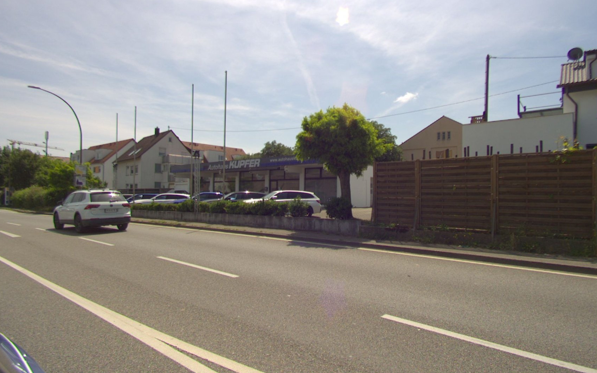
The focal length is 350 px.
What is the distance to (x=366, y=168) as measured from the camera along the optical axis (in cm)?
1260

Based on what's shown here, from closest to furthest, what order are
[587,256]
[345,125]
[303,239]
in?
[587,256]
[303,239]
[345,125]

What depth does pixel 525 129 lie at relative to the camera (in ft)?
58.1

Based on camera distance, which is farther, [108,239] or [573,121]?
[573,121]

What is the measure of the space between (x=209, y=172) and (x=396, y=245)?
28047mm

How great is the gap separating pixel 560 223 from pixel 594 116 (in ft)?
48.8

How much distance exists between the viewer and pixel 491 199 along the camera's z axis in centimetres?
832

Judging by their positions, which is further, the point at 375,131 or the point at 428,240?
the point at 375,131

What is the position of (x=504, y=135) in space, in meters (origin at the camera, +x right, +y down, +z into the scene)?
(10.78, -2.57, 18.26)

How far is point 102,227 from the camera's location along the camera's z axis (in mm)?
12487

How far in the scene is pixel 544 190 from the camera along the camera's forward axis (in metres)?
7.65

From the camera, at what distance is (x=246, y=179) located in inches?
1345

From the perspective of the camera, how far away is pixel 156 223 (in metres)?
17.1

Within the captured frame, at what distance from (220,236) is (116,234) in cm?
460

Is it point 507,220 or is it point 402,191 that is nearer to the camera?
point 507,220

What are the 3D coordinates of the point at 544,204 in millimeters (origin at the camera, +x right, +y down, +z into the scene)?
(5385, 371, 7629)

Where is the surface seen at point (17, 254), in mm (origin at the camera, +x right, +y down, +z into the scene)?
(-7116, 1683, 8960)

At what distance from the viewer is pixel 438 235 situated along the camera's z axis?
29.0 feet

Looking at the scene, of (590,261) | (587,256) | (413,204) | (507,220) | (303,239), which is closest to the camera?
(590,261)

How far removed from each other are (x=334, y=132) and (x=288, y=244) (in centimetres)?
377

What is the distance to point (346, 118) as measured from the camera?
11.2m

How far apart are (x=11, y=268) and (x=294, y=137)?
8508 millimetres

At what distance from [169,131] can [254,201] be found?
4686 centimetres
